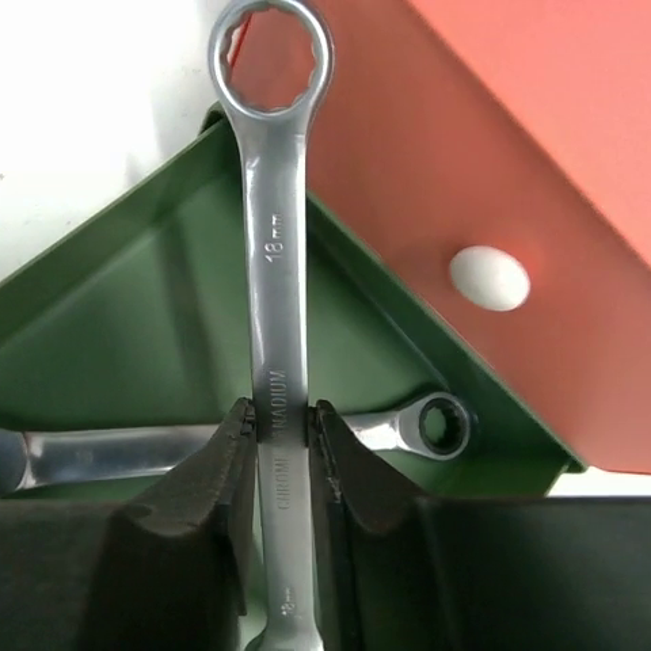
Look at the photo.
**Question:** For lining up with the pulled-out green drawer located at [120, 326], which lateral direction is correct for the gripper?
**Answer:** left

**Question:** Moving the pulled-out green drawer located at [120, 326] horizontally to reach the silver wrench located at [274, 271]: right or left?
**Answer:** right

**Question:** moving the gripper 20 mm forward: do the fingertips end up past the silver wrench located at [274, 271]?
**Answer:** yes

